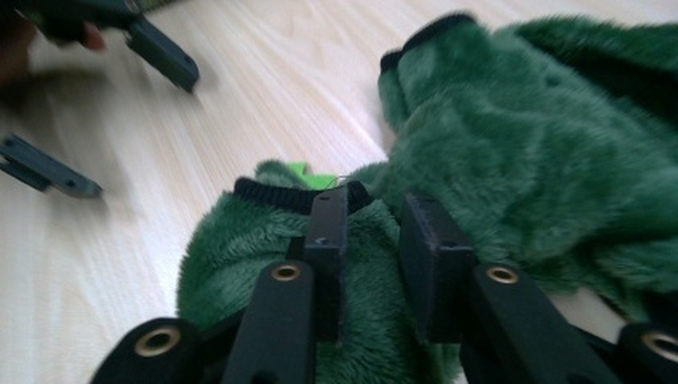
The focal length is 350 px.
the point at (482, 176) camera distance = 120mm
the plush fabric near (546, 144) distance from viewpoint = 120mm
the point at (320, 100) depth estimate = 202mm
